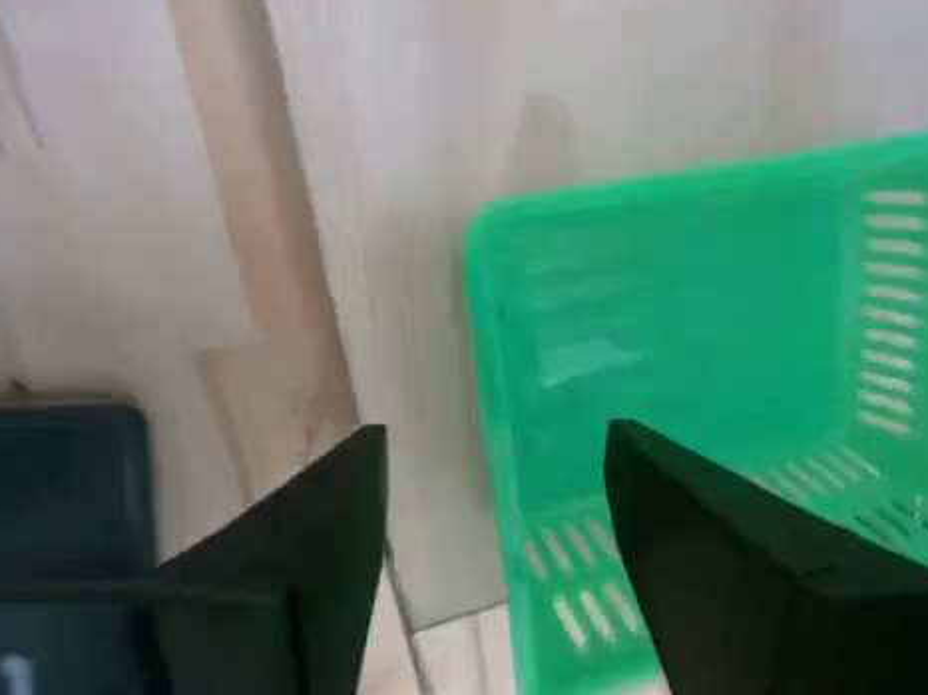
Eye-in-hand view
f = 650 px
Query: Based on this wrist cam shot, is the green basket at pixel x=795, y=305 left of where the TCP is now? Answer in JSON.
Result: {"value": false}
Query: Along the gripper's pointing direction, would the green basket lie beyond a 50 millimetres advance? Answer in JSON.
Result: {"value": true}
